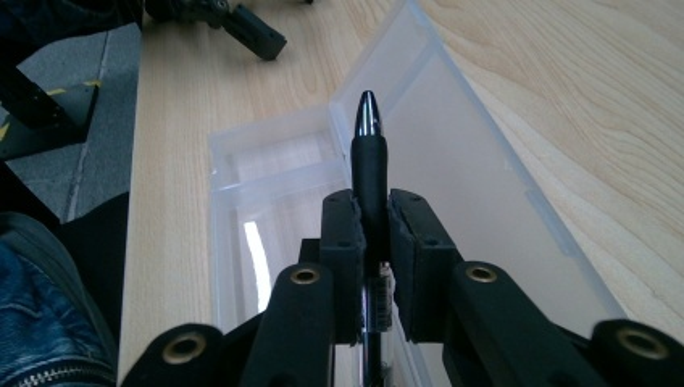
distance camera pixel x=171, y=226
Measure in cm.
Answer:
I'd say 19 cm.
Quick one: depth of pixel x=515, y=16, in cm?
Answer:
The camera is 25 cm from pixel x=515, y=16.
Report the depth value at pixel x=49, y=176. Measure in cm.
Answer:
Approximately 106 cm.
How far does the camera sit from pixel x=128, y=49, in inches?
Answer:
Roughly 54 in from the viewpoint.
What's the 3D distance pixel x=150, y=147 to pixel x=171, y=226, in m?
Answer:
Around 0.07 m, point to point.
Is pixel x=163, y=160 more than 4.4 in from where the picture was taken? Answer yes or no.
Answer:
Yes.
